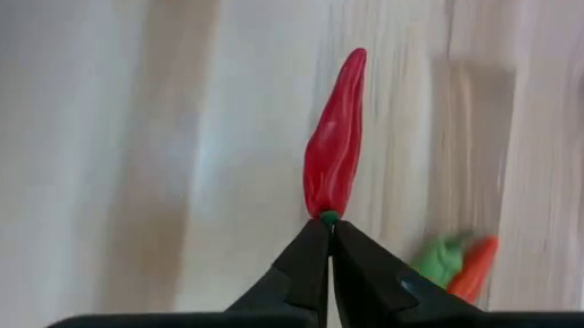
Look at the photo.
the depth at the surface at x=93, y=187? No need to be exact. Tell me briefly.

Its depth is about 14 centimetres.

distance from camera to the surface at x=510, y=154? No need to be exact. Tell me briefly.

About 16 centimetres.

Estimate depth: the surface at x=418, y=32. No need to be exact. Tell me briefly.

It's 16 centimetres away.

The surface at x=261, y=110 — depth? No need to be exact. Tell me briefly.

Looks like 15 centimetres.

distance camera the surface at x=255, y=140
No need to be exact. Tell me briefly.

The depth is 15 centimetres.

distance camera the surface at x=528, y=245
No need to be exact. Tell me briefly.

Around 16 centimetres.

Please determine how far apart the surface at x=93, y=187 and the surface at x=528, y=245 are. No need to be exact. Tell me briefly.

Best guess: 18 centimetres.

